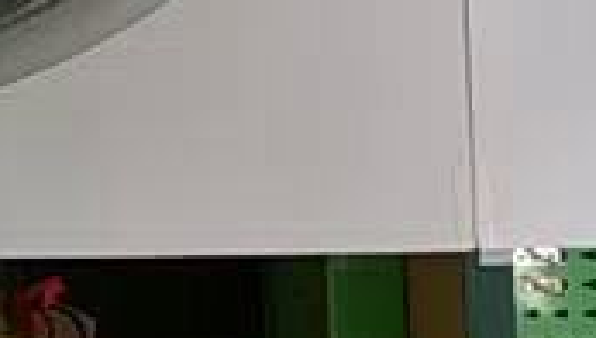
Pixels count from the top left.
Can you tell how far the point at 1,32 is from the camera (mm)?
109 millimetres
Depth estimate for the point at 453,301, please. (Unit: mm)
509 millimetres
Give the depth of the point at 180,122 relative to the camera. (Unit: mm)
450 millimetres
Answer this for the image: the point at 225,312 closer to the camera than the point at 353,108? (Y/N)
N
